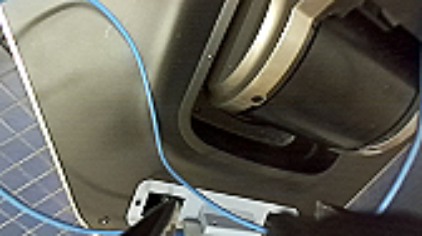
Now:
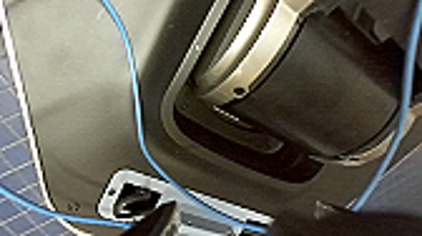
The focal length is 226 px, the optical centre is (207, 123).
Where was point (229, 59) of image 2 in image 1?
[245, 69]
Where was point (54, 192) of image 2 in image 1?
[83, 208]
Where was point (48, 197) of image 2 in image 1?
[79, 213]
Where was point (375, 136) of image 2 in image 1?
[393, 126]
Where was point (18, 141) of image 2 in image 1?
[34, 154]
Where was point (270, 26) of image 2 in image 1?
[285, 34]
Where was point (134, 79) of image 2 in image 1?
[147, 90]
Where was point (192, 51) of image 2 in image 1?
[204, 58]
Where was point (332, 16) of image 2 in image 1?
[347, 14]
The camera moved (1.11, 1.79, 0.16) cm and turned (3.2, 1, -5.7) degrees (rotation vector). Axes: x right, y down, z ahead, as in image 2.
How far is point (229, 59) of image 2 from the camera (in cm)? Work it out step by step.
Match in image 1: (245, 69)
Lens distortion: small
Corrected for the turn = (245, 69) rotated by (-3.2, -1, 5.7) degrees = (245, 86)
Shift in y = 86 - 59 = 27 px
Pixels from centre = 86 - 123 = -37 px
Depth = (focal length × move down - pixels from centre × move ahead) / shift = (226 × 1.79 - (-37) × 0.16) / 27 = (404.54 - (-5.92)) / 27 = 410.46 / 27 = 15.2 cm
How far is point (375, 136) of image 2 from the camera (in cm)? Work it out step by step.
Match in image 1: (393, 126)
Lens distortion: small
Corrected for the turn = (393, 126) rotated by (-3.2, -1, 5.7) degrees = (385, 157)
Shift in y = 157 - 136 = 21 px
Pixels from centre = 157 - 123 = 34 px
Depth = (focal length × move down - pixels from centre × move ahead) / shift = (226 × 1.79 - 34 × 0.16) / 21 = (404.54 - 5.44) / 21 = 399.1 / 21 = 19.0 cm
